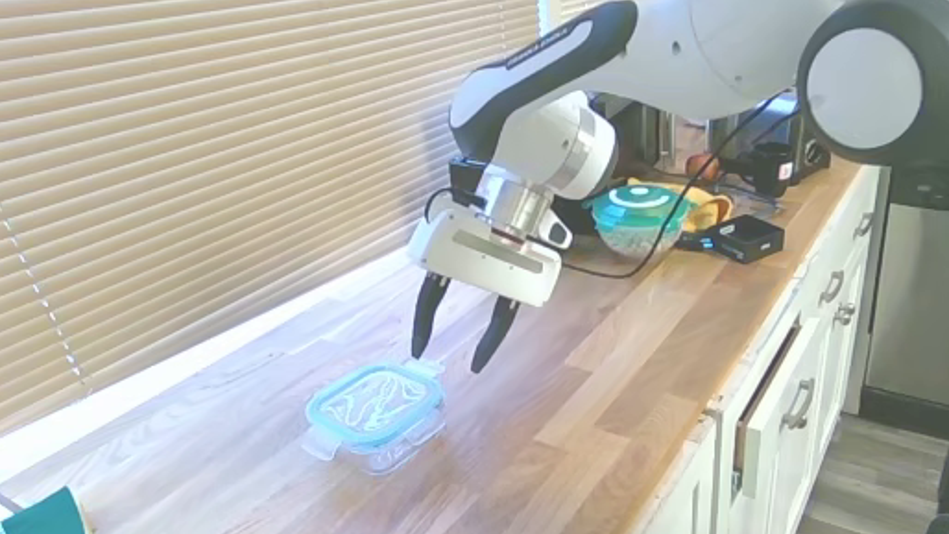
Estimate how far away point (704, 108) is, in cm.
58.3
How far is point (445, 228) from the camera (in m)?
0.787
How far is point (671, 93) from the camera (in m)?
0.579
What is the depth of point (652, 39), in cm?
56.2
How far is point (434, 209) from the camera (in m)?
0.788
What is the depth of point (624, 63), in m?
0.576
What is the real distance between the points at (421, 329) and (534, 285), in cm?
14.9
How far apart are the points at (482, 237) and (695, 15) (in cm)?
37.3
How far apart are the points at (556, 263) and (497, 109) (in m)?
0.268
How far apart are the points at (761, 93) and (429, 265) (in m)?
0.397
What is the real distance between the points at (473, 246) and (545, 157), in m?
0.152
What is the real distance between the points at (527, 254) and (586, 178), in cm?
16.0
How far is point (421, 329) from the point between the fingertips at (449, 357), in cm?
5.7
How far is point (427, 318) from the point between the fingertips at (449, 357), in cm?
6.8
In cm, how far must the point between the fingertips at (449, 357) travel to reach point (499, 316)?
7.6
